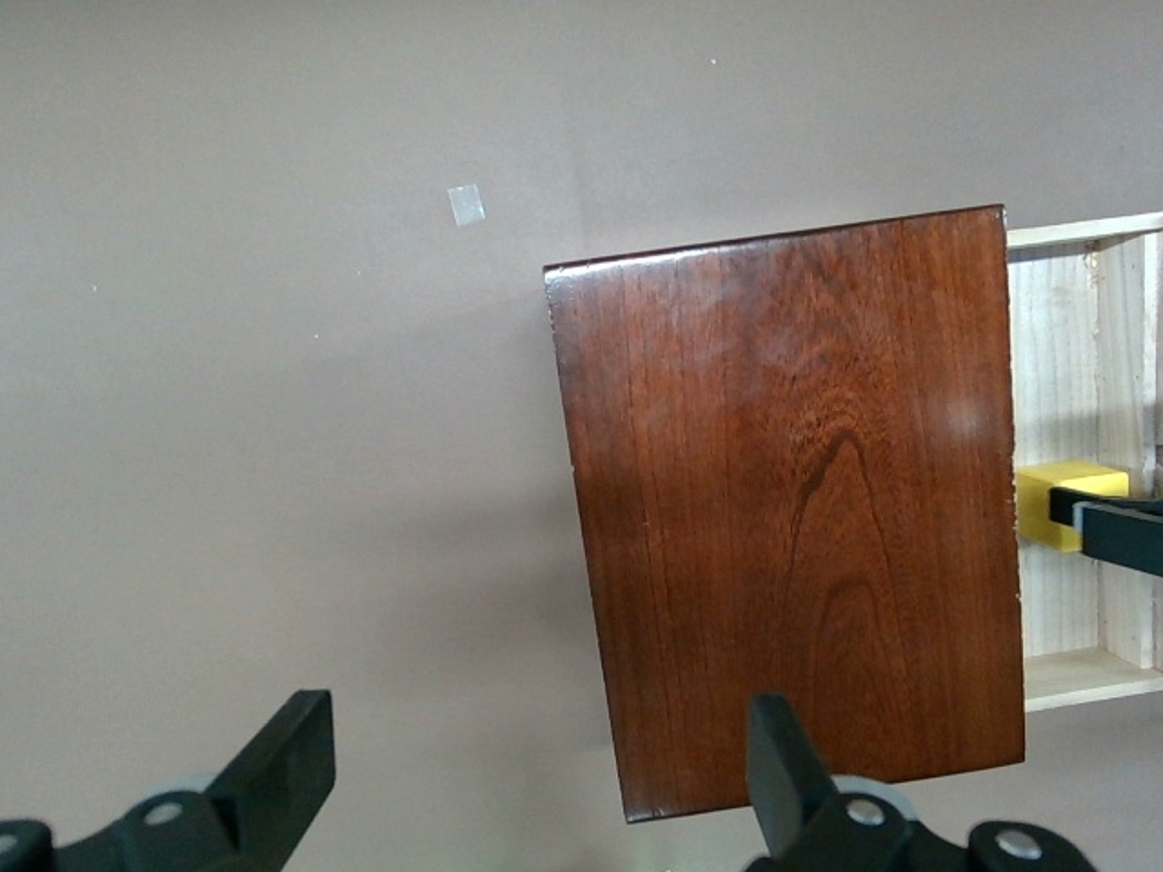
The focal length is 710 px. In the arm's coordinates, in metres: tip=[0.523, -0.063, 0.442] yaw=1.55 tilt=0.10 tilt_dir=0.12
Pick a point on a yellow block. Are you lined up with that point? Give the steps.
Yellow block: pixel (1096, 480)
Going straight down, the gripper lands at: (567, 419)
Gap right in the picture ~ 0.345 m
Gap up in the picture ~ -0.021 m
Picture right, in the arm's axes = (cos(yaw), sin(yaw)) = (cos(1.55), sin(1.55)) = (0.021, 1.000)
Picture up, in the arm's axes = (-sin(yaw), cos(yaw)) = (-1.000, 0.021)
Move = gap right * picture right + gap up * picture up = 0.345 * (0.021, 1.000) + (-0.021) * (-1.000, 0.021) = (0.028, 0.345) m
New position = tip + move = (0.523, -0.063) + (0.028, 0.345) = (0.551, 0.282) m
Length of the move = sqrt(0.028**2 + 0.345**2) = 0.346 m
Lined up (within 0.02 m)? 0.346 >= 0.02, so no
